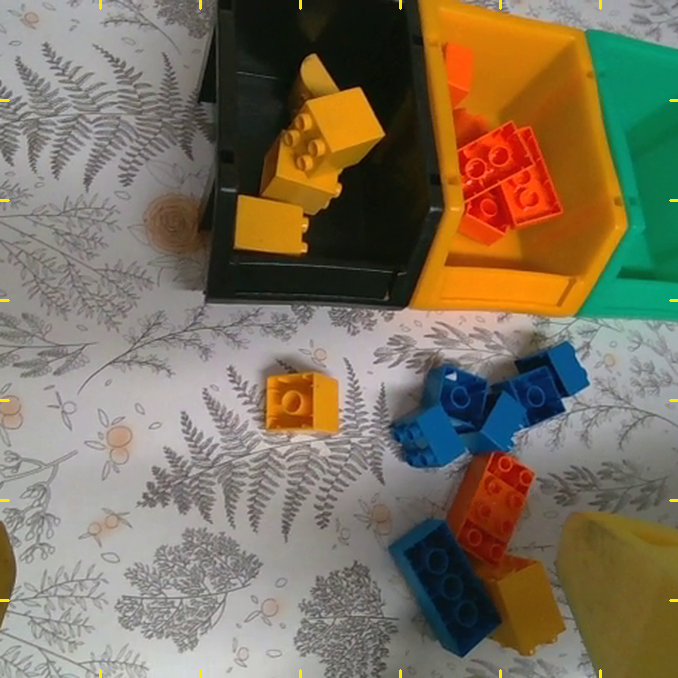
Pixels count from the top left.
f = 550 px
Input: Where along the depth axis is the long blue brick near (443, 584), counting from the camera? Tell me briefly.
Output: 0.306m.
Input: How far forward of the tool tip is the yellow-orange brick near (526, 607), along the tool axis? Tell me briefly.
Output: About 0.135m along the axis.
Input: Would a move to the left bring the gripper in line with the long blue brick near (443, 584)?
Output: no
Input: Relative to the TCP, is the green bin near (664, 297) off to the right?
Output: yes
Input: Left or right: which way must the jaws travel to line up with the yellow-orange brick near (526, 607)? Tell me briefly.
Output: right
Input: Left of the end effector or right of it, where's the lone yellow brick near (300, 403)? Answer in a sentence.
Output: I'm going with right.
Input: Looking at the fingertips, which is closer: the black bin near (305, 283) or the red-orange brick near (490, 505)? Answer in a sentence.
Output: The black bin is nearer.
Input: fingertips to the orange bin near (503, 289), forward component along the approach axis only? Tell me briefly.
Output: 0.245m from the fingertips.
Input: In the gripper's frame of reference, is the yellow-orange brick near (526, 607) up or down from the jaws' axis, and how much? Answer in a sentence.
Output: Move 0.190m down.
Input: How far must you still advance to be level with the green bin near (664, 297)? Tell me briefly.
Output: About 0.273m along the axis.
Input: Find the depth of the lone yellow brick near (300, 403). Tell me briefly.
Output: Roughly 0.308m from the viewpoint.
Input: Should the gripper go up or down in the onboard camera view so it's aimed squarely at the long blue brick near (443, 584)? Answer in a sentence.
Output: I'd say down.
